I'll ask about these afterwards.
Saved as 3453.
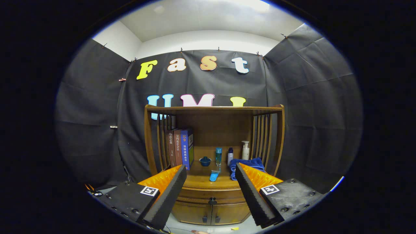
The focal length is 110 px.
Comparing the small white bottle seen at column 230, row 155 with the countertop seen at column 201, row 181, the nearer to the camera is the countertop.
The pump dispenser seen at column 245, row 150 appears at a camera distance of 63 cm.
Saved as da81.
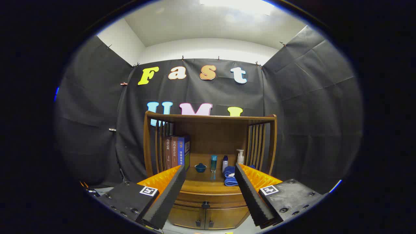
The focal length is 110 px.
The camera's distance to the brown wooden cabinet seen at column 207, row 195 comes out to 36 cm.
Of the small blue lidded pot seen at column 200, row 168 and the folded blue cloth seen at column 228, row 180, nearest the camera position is the folded blue cloth.
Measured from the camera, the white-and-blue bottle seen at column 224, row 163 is 61 cm away.
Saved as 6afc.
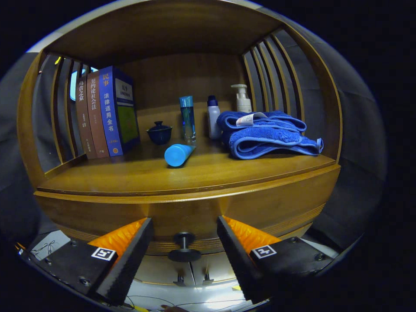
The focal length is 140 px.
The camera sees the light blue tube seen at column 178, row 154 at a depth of 20 cm.
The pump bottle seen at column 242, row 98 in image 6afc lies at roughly 39 cm from the camera.
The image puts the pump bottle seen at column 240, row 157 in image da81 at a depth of 64 cm.
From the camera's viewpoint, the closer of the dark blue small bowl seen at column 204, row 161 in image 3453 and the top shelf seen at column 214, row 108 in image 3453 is the top shelf.
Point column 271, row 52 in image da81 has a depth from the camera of 145 cm.
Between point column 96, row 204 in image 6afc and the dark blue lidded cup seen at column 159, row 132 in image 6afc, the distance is 27 cm.
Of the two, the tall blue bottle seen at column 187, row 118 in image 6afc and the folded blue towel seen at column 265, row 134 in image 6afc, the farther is the tall blue bottle.
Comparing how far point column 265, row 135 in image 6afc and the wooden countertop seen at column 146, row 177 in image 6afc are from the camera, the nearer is the wooden countertop seen at column 146, row 177 in image 6afc.
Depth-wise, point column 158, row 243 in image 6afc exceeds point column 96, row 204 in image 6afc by 2 cm.
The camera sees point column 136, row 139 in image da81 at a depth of 105 cm.
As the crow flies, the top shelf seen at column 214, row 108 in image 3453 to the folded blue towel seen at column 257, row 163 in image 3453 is 40 cm.
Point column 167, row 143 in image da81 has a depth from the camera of 57 cm.
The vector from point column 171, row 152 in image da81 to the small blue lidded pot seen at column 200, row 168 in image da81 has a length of 21 cm.
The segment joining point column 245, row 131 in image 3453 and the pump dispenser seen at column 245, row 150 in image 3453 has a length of 16 cm.
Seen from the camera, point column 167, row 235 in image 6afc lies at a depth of 13 cm.
